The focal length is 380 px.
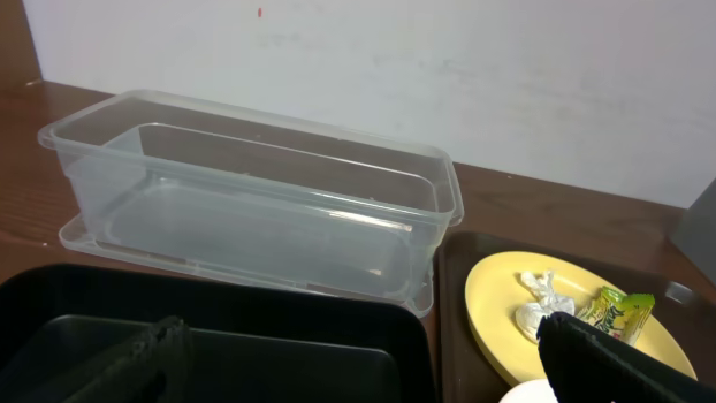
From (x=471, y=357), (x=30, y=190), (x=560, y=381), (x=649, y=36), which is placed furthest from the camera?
(x=649, y=36)

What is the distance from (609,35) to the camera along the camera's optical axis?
19.59 inches

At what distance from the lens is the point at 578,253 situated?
0.448 meters

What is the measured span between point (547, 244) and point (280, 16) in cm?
46.7

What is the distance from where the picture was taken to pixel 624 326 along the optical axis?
0.324 metres

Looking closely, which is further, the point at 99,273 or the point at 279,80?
the point at 279,80

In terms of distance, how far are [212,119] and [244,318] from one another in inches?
8.37

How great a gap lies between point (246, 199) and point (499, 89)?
43.0 centimetres

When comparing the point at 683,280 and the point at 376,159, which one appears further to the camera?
the point at 683,280

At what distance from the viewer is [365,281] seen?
12.55 inches

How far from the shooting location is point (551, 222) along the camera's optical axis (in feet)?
1.648

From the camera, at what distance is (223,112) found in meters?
0.381

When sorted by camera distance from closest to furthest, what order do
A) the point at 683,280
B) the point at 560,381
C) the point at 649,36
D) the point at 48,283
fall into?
the point at 560,381, the point at 48,283, the point at 683,280, the point at 649,36

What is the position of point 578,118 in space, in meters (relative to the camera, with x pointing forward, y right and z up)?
(0.557, 0.333, 0.126)

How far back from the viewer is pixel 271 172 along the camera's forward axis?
40.7 centimetres

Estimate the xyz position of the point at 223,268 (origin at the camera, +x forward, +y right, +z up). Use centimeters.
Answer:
(32.1, -11.5, -5.8)

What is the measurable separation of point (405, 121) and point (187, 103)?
0.321m

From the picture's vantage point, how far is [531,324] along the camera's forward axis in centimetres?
31.1

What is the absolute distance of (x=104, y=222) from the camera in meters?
0.311

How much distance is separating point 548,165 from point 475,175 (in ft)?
0.416

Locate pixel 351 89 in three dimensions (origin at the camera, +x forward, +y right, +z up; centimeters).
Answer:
(56.5, -0.9, 16.9)

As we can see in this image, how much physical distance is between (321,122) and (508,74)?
0.287m

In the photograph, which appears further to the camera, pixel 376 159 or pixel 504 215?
pixel 504 215
